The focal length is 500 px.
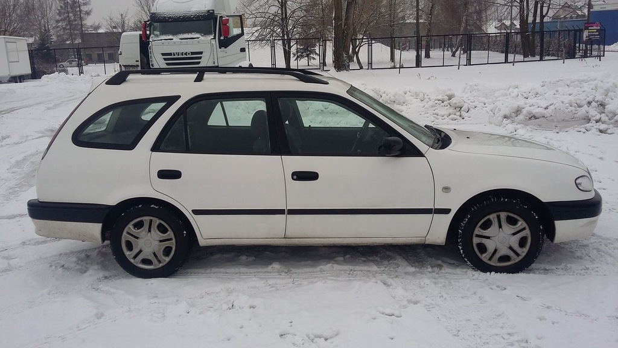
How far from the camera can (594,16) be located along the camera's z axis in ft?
196

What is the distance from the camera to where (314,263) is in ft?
15.2

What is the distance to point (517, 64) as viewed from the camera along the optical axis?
25.2 metres

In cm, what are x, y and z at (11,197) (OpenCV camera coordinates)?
(-418, 33, 705)

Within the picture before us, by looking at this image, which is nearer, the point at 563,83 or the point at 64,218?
the point at 64,218

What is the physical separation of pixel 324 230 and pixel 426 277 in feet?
3.16

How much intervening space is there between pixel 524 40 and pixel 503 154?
95.9ft

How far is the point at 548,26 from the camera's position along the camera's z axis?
58.5m

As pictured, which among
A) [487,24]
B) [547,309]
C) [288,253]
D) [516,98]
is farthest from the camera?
[487,24]

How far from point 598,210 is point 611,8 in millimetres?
68856

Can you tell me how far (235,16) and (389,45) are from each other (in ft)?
51.7

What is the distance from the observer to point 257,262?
4711mm

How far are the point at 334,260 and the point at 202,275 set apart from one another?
1205 millimetres

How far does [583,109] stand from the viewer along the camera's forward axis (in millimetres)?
9875

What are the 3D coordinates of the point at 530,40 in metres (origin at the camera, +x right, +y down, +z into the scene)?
(14.16, -8.53, 32.03)

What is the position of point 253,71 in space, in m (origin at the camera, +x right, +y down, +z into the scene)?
(-0.51, -0.95, 4.64)

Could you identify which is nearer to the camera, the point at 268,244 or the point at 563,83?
the point at 268,244

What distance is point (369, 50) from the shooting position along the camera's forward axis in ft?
86.3

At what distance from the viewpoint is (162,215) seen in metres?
4.27

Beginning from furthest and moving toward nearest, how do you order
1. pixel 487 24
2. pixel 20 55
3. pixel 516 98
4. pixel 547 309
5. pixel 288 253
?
pixel 487 24, pixel 20 55, pixel 516 98, pixel 288 253, pixel 547 309

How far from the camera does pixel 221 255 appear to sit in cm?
493

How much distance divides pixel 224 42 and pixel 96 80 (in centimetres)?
1327

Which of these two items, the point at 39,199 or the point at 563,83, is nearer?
the point at 39,199
